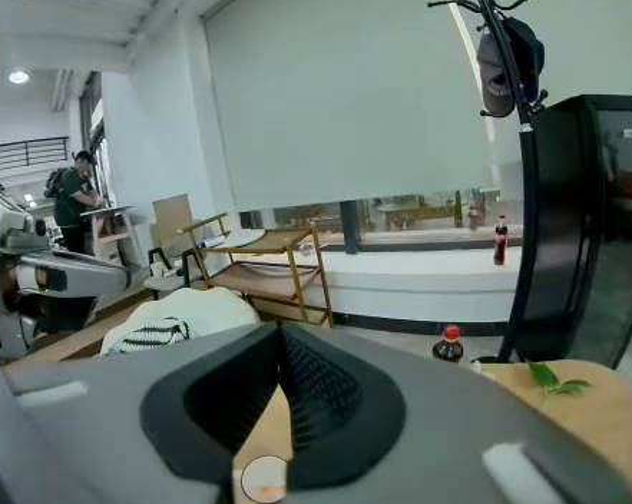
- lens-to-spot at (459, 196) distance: 107.7 centimetres
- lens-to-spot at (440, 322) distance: 108.8 centimetres
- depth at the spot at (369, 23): 77.3 centimetres
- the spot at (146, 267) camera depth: 202.4 centimetres
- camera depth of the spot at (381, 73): 88.5 centimetres
